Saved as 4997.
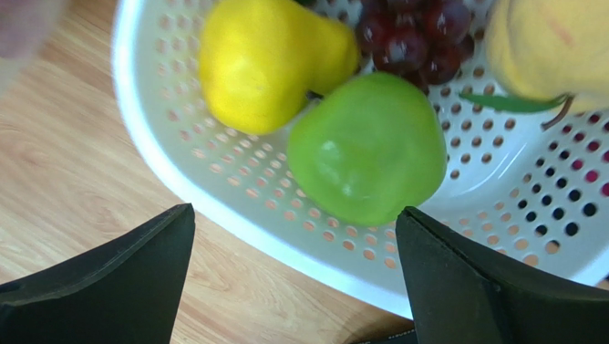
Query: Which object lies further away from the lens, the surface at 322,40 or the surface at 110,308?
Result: surface at 322,40
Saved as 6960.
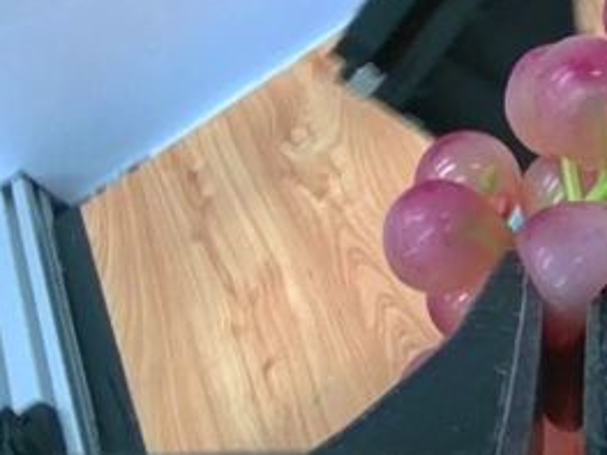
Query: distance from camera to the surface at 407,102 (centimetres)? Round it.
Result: 29
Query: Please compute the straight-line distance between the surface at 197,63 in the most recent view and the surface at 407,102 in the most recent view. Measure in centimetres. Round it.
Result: 52
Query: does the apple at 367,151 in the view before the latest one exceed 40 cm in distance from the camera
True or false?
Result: False.
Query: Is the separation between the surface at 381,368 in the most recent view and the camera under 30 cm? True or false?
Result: False.
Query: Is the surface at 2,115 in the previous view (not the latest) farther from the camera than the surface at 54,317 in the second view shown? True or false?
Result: False.
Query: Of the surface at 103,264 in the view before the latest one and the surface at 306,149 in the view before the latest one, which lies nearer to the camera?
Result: surface at 103,264 in the view before the latest one
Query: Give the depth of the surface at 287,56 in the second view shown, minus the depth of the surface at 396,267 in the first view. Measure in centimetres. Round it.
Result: 60
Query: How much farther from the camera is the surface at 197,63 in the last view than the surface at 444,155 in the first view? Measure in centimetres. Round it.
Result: 61
